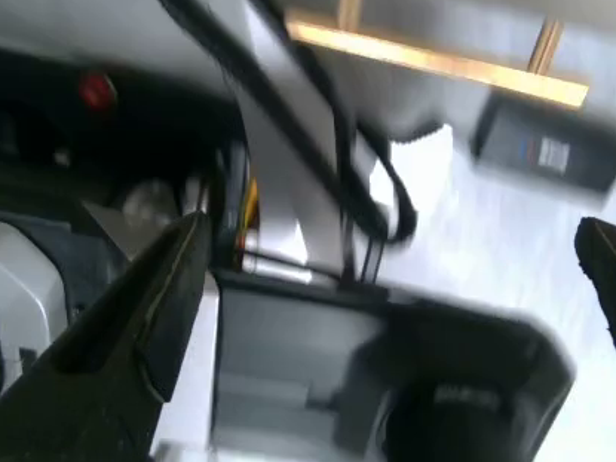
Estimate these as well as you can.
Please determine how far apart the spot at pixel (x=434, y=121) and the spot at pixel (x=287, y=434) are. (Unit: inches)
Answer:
Approximately 19.0 in.
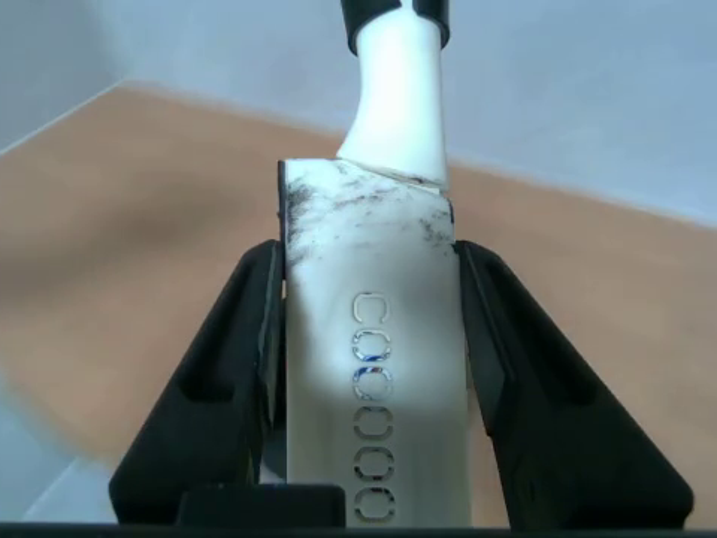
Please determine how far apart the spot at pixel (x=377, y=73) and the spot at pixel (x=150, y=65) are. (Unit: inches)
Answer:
Approximately 42.5 in.
